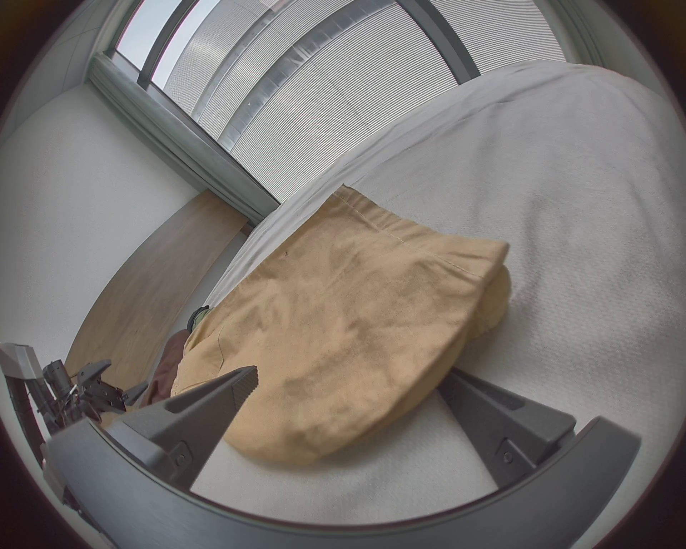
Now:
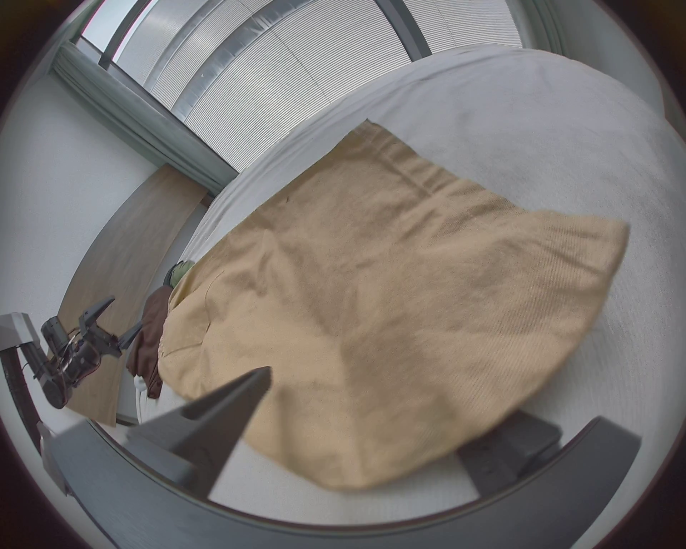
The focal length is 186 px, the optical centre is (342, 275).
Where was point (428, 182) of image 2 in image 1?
moved
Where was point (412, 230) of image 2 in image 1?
moved
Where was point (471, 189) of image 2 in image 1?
moved
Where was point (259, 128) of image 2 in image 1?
[302, 159]
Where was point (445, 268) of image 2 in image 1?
moved
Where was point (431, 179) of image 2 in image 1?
moved
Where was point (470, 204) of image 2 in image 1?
moved
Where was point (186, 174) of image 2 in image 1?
[228, 202]
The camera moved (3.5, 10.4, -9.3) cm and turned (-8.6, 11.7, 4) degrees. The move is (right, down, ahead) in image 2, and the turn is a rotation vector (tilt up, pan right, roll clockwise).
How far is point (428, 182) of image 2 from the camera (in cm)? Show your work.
In image 1: it moved, so can't triangulate
Estimated depth ~ 12.3 cm
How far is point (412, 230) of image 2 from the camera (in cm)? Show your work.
In image 1: it moved, so can't triangulate
Estimated depth ~ 11.3 cm
